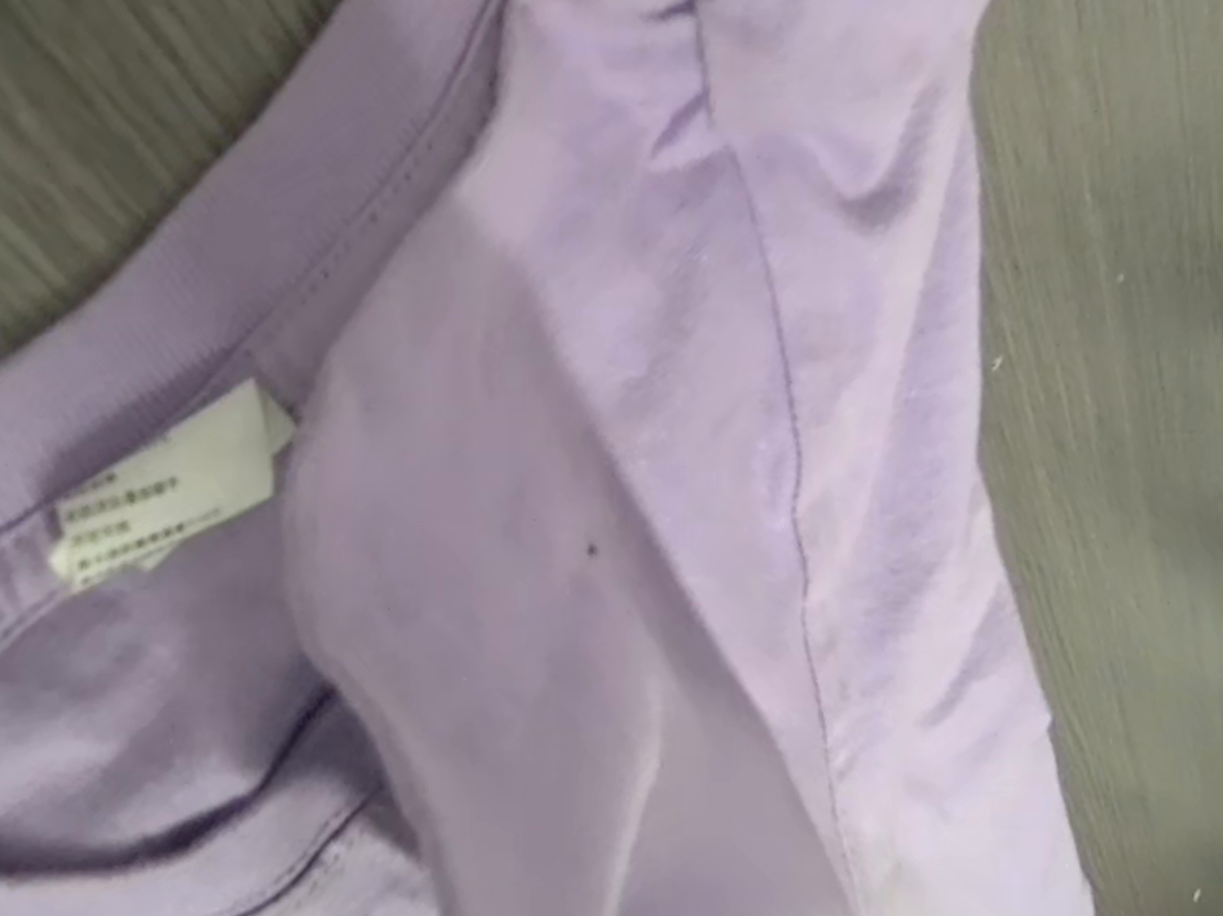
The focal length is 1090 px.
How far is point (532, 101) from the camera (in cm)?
14.0
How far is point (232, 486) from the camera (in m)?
0.135
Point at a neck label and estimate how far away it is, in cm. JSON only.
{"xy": [162, 491], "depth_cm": 13.1}
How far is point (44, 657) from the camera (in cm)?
12.8
